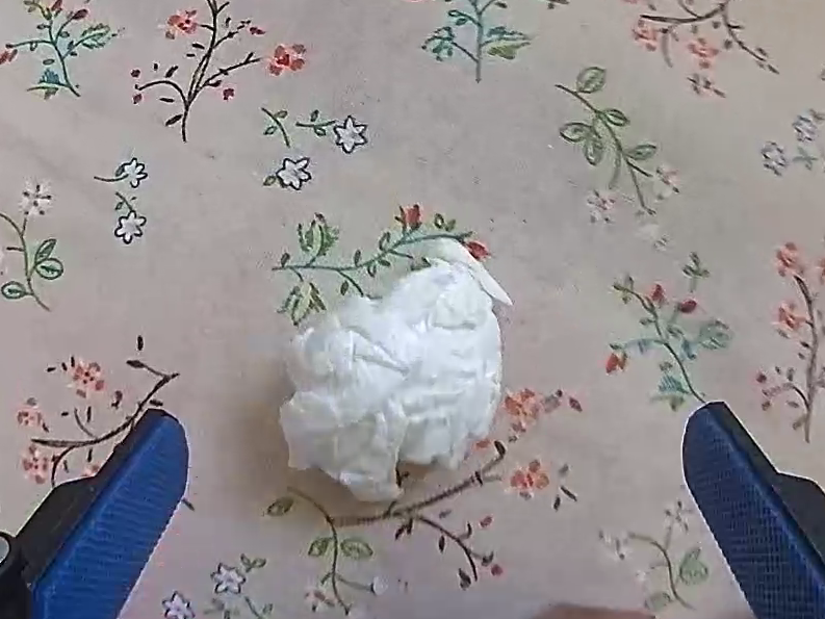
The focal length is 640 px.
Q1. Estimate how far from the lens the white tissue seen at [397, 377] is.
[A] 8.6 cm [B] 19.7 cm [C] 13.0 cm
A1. [C]

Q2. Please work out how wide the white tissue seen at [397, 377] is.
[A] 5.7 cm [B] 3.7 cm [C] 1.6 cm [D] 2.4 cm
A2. [A]

